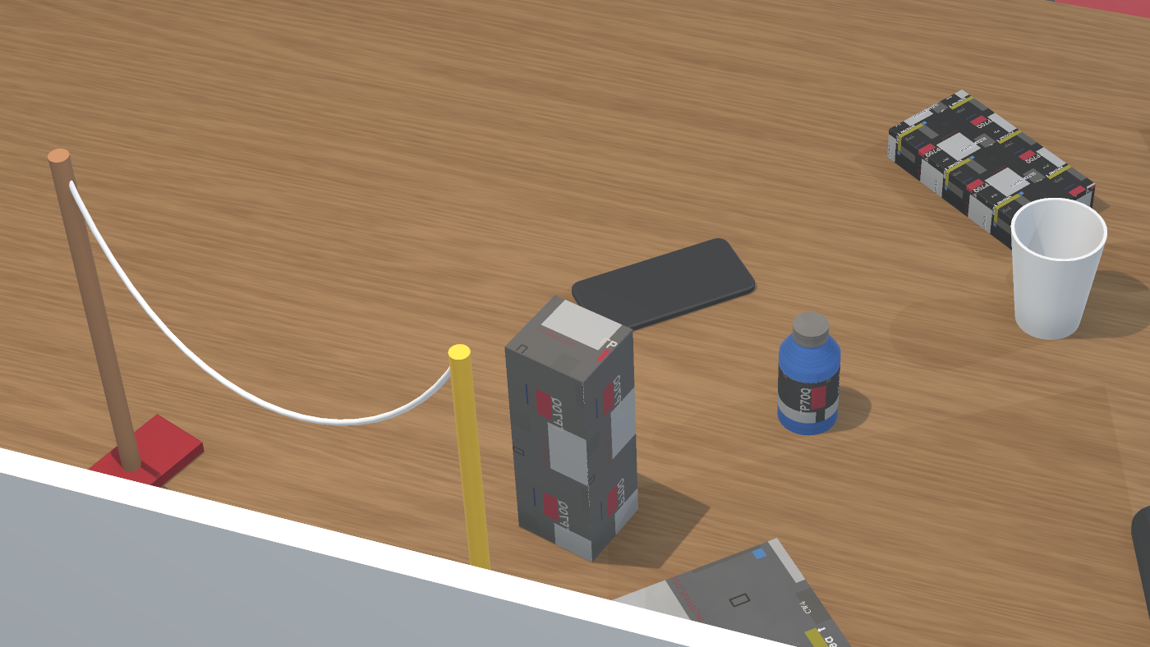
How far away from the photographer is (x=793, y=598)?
1.962 m

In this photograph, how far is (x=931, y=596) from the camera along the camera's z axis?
1.991 metres

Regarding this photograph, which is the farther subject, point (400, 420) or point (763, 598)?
point (400, 420)

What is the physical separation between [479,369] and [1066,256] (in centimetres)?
52.7

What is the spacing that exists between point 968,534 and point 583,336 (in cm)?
37.3

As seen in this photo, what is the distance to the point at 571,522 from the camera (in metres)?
2.011

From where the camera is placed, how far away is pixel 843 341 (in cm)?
220.3

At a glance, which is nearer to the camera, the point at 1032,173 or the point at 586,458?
the point at 586,458

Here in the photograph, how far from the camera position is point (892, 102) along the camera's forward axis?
8.001ft

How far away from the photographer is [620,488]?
202.1cm

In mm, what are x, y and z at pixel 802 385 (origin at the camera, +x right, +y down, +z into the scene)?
(190, 52, 2082)

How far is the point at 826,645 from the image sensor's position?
1.927m

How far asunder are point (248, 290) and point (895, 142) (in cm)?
62.2

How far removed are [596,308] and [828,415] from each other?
24.7 cm

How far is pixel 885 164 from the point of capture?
2372 millimetres

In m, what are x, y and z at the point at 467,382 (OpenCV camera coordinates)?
(-0.072, 0.039, 1.670)

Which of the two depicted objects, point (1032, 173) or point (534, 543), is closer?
point (534, 543)

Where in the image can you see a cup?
(1054, 264)
